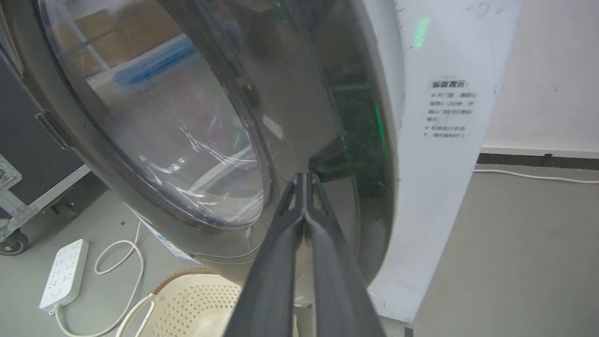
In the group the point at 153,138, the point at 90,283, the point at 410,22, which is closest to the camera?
the point at 410,22

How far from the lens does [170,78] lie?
286mm

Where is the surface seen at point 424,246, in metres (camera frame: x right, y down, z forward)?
(0.153, 0.096, 0.272)

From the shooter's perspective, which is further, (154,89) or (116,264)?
(116,264)

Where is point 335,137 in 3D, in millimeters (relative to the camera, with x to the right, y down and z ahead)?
(19, -15, 117)

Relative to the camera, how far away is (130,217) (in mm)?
878

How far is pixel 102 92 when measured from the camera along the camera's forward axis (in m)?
0.299

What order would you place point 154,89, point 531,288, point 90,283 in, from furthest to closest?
1. point 90,283
2. point 531,288
3. point 154,89

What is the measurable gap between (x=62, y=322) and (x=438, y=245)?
3.059ft

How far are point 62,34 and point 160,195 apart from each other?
0.232m

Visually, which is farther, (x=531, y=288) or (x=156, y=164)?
(x=531, y=288)

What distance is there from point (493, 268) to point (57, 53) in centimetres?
85.1

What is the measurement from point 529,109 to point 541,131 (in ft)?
0.271

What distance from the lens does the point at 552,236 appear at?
0.517 m

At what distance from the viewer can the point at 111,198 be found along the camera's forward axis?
1011 millimetres

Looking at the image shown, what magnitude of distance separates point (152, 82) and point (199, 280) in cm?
39.1

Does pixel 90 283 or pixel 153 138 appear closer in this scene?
pixel 153 138

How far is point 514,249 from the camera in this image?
518 mm

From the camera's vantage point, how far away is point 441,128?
0.579 feet

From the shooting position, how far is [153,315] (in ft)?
1.421

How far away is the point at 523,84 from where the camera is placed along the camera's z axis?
0.564 metres

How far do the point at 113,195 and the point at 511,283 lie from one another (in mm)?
1423

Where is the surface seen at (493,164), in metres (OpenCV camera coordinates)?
(0.629, -0.005, 0.715)
